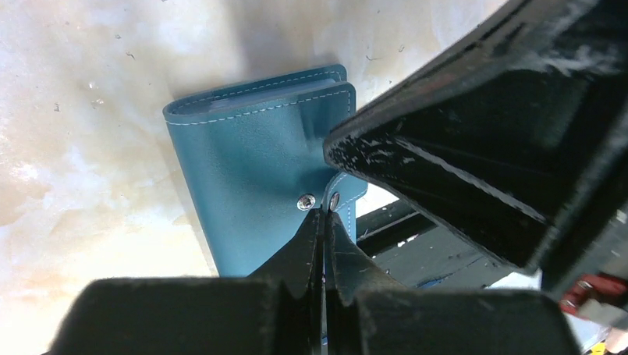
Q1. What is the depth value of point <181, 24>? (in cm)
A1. Maybe 11.9 centimetres.

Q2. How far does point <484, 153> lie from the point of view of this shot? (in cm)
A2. Looks like 9.3 centimetres.

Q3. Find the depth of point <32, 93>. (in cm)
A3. It's 11.2 centimetres away.

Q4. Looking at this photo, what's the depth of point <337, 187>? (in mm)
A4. The depth is 145 millimetres.

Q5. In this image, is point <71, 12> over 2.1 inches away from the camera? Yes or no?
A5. yes

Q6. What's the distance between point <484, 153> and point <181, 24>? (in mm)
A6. Roughly 109 millimetres in a straight line.

